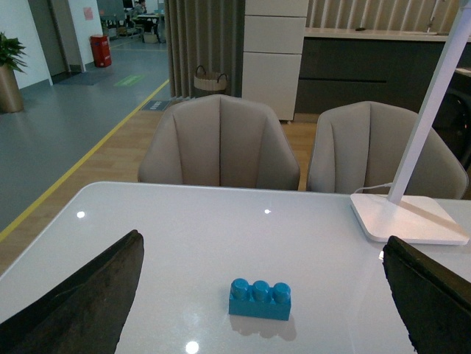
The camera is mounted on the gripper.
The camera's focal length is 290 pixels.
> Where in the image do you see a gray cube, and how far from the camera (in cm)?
not in frame
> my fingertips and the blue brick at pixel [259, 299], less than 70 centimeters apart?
yep
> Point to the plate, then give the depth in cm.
no plate in view
